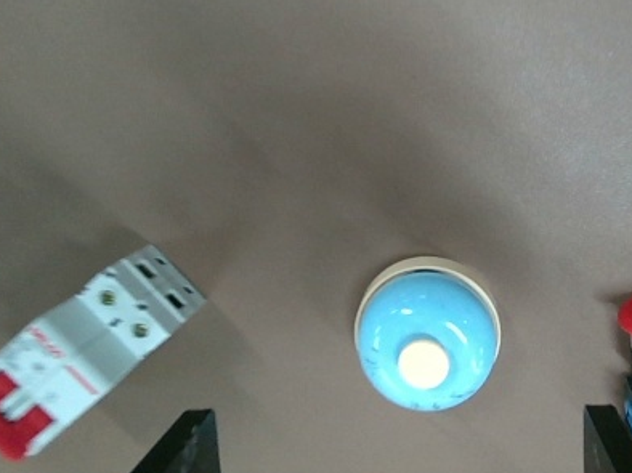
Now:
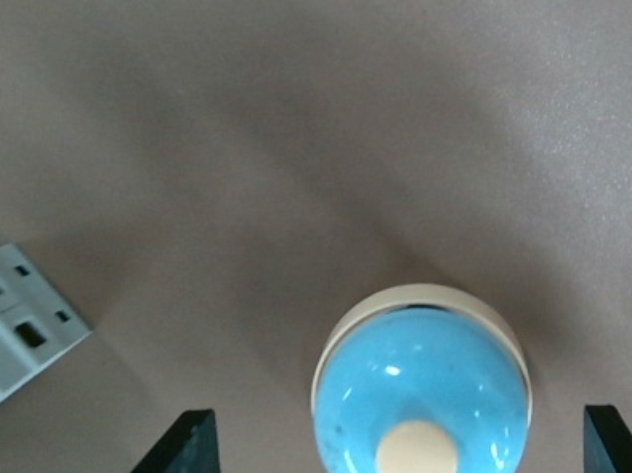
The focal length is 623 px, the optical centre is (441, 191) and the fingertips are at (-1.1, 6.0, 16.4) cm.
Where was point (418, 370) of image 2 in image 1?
[423, 310]
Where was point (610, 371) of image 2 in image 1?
[555, 309]
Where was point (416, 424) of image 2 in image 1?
[422, 342]
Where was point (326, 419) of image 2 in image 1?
[365, 345]
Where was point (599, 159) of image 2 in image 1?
[538, 166]
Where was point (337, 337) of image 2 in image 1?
[370, 293]
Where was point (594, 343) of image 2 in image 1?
[542, 291]
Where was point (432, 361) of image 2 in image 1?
[432, 305]
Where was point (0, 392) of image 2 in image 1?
[166, 333]
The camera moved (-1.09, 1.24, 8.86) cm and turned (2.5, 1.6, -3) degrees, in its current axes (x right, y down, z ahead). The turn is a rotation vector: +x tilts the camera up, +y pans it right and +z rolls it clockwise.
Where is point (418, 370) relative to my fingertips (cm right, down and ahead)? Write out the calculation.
In image 1: (423, 310)
Lens distortion: small
With the camera's turn undone = (423, 310) rotated by (-2.5, -1.6, 3) degrees = (398, 337)
Parallax in y = 337 − 370 = -33 px
Pixels from centre = 337 − 191 = 146 px
Depth = (focal length × move down − pixels from centre × move ahead) / parallax = (623 × 1.24 − 146 × 8.86) / (-33) = (772.52 − 1293.56) / (-33) = -521.04 / (-33) = 15.8 cm
Right of the camera = (x − centre x) × depth / focal length = (418 − 441) × 15.8 / 623 = -0.6 cm
Down from the camera = (y − centre y) × depth / focal length = (370 − 191) × 15.8 / 623 = 4.5 cm
From the fingertips = (right, down, depth) − fingertips = (-0.6, 4.5, 15.8) − (-1.1, 6.0, 16.4) = (0.5, -1.5, -0.6) cm
Would closing now pinch that exact spot? maybe
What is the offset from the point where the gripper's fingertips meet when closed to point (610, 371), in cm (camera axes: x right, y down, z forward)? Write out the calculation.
In image 1: (555, 309)
Lens distortion: small
With the camera's turn undone = (555, 309) rotated by (-2.5, -1.6, 3) degrees = (531, 342)
Parallax in x = 531 − 610 = -79 px
Pixels from centre = 531 − 441 = 90 px
Depth = (focal length × move right − pixels from centre × move ahead) / parallax = (623 × (-1.09) − 90 × 8.86) / (-79) = (-679.07 − 797.4) / (-79) = -1476.47 / (-79) = 18.7 cm
Right of the camera = (x − centre x) × depth / focal length = (610 − 441) × 18.7 / 623 = 5.1 cm
Down from the camera = (y − centre y) × depth / focal length = (371 − 191) × 18.7 / 623 = 5.4 cm
From the fingertips = (right, down, depth) − fingertips = (5.1, 5.4, 18.7) − (-1.1, 6.0, 16.4) = (6.2, -0.6, 2.3) cm
Would closing now pinch that exact spot? no
